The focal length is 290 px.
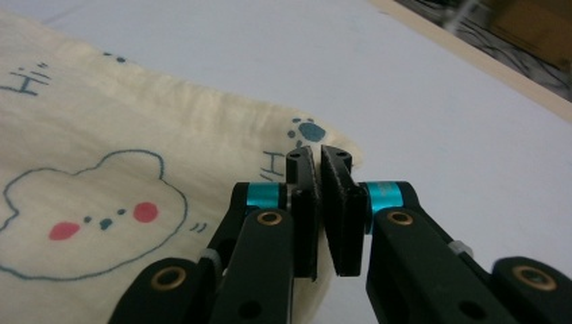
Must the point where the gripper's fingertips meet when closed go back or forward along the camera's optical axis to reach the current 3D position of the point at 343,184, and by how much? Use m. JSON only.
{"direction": "back", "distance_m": 0.038}

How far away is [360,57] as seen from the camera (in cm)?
19.1

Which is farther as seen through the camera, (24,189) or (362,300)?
(362,300)

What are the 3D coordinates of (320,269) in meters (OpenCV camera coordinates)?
(0.013, 0.039, 0.106)

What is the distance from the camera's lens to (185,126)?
119 mm

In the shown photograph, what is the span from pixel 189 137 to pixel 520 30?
2259 mm

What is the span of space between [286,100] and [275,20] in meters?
0.066

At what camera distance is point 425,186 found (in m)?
0.151

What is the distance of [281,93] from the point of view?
15.5 cm

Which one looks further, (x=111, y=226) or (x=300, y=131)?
(x=300, y=131)

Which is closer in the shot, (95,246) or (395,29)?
(95,246)

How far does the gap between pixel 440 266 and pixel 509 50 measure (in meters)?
2.225

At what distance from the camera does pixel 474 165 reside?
169 mm

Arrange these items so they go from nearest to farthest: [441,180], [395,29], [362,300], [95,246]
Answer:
[95,246] < [362,300] < [441,180] < [395,29]

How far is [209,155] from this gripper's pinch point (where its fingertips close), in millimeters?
39

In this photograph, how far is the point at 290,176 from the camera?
9.2 cm

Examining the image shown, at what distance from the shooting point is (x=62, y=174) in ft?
0.313

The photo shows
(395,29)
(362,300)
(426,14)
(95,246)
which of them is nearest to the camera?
(95,246)

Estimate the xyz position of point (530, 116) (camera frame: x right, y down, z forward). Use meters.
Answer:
(0.178, -0.033, 0.211)

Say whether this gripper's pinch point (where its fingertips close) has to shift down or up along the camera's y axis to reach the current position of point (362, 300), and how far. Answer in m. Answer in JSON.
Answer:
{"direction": "down", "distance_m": 0.047}

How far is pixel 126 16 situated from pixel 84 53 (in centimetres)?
3.3

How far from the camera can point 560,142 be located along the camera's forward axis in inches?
8.08

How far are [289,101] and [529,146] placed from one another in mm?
166

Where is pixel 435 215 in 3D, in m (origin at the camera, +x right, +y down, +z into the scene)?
(0.073, 0.026, 0.144)

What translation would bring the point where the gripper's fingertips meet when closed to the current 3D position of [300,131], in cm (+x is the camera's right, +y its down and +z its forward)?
(-0.2, -2.0, 1.7)

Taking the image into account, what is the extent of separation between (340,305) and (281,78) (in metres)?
0.114

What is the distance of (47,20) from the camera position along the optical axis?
0.454 feet
